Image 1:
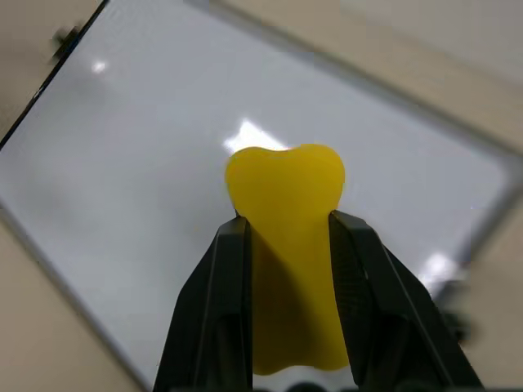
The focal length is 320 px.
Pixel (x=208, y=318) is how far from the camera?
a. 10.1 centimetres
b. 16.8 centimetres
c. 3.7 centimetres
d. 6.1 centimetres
d
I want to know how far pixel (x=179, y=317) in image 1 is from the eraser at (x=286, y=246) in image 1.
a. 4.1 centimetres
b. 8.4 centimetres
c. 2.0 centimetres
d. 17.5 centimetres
a
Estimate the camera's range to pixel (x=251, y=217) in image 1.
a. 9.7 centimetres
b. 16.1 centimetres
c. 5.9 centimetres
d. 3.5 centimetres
a
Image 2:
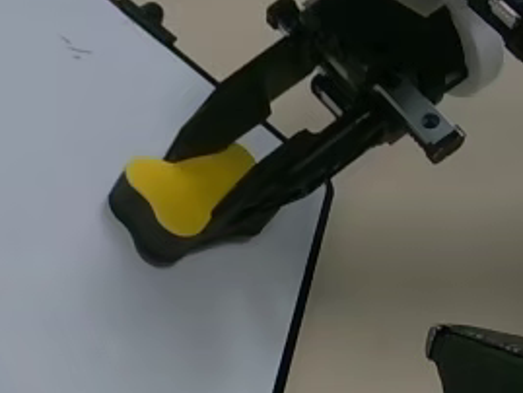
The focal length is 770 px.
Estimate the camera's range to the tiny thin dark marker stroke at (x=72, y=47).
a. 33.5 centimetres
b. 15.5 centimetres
a
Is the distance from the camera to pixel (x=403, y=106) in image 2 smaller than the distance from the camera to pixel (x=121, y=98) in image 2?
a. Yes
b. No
a
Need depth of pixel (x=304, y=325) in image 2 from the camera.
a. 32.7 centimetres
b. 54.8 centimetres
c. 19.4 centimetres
a
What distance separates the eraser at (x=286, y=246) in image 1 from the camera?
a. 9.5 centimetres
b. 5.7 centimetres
a
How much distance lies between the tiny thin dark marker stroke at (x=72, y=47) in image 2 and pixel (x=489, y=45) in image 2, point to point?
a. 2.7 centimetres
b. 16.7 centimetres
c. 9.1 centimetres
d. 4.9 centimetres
b
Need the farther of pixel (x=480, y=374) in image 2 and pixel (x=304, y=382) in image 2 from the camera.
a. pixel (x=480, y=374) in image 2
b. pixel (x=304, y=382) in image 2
b
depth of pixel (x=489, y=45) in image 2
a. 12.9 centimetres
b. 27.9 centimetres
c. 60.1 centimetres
b
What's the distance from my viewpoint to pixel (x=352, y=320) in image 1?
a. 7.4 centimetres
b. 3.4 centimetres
a
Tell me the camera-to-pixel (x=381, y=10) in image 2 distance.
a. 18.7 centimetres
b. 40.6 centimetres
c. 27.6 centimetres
c
